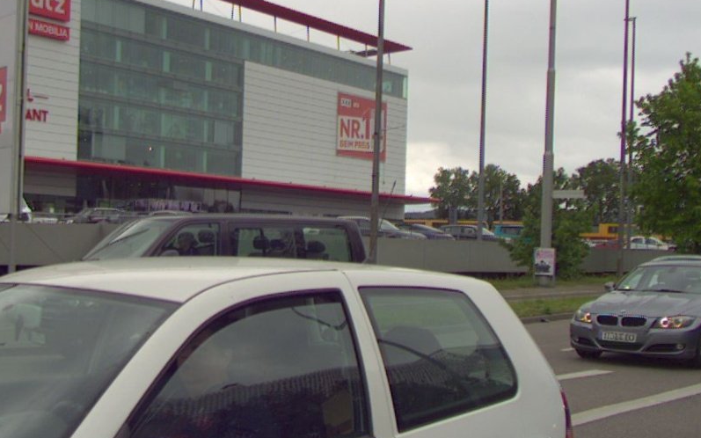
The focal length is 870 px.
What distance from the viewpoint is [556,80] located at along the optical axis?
100 ft

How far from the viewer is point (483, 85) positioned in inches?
1575

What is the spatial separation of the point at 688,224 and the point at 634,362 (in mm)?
34897

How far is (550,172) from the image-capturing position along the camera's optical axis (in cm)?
3053

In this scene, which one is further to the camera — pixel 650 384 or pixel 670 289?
pixel 670 289

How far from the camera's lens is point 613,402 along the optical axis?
29.9 ft

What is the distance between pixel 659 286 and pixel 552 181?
51.8ft

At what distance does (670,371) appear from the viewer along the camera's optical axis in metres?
11.9

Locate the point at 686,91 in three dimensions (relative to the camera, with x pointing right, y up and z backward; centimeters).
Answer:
(1536, 574, -4523)

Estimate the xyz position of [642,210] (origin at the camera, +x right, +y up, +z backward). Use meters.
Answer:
(14.09, 0.35, -47.16)

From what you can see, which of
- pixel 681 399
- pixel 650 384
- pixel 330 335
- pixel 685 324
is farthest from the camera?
pixel 685 324

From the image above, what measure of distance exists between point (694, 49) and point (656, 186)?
21.3ft

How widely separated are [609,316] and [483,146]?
89.8 ft

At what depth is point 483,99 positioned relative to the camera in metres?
39.9

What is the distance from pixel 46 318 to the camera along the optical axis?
2.71 m

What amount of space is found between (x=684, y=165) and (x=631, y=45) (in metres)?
10.9

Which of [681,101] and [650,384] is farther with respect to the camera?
[681,101]

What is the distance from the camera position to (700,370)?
1214 cm

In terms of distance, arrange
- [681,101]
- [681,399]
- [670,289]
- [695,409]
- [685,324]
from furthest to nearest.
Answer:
[681,101] → [670,289] → [685,324] → [681,399] → [695,409]

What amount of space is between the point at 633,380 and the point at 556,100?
20644 millimetres

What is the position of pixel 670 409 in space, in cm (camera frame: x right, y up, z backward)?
(295, -175, -898)

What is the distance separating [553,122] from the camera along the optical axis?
3057 cm

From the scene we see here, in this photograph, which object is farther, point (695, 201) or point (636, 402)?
point (695, 201)
